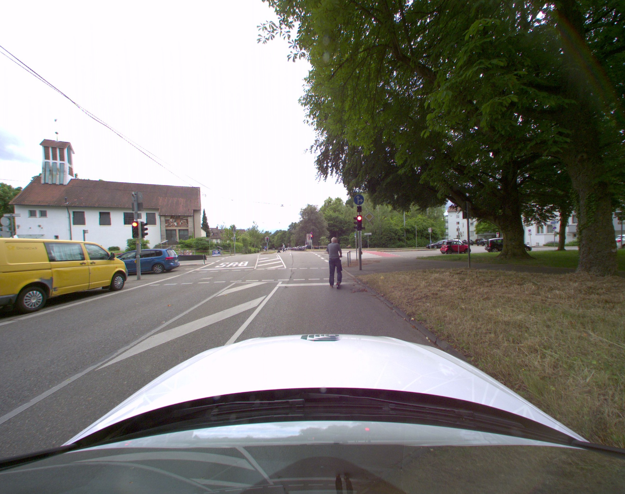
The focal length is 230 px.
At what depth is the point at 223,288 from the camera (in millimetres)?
8696

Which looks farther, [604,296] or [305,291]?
[305,291]

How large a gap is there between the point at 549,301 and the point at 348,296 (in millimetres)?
4319

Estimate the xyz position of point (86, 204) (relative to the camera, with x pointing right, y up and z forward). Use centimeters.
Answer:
(-3818, 666, 3869)

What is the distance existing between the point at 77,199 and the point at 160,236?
45.1ft

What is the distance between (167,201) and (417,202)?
45.2 meters

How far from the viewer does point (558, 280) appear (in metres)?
5.70

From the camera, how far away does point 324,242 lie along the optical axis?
49834 mm

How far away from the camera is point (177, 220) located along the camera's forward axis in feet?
143

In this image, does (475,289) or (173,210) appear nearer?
(475,289)

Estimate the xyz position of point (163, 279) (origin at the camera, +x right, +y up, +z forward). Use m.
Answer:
(-7.81, -1.72, 11.90)

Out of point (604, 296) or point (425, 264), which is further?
point (425, 264)

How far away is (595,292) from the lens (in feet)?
14.9

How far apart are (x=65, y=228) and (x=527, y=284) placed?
56.1 m

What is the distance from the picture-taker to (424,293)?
18.6 ft

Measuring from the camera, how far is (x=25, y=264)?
19.7 feet

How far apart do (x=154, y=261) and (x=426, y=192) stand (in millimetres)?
18019

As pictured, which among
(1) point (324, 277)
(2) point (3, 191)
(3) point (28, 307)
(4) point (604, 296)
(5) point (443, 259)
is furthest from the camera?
(2) point (3, 191)

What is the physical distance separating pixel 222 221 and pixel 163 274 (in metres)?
68.7

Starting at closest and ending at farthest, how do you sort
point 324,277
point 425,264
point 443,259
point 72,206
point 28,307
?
point 28,307 → point 324,277 → point 425,264 → point 443,259 → point 72,206

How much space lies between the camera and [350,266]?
15.7 metres

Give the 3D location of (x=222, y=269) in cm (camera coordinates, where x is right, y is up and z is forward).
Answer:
(-644, -162, 1588)

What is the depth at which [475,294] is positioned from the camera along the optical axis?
4931 mm
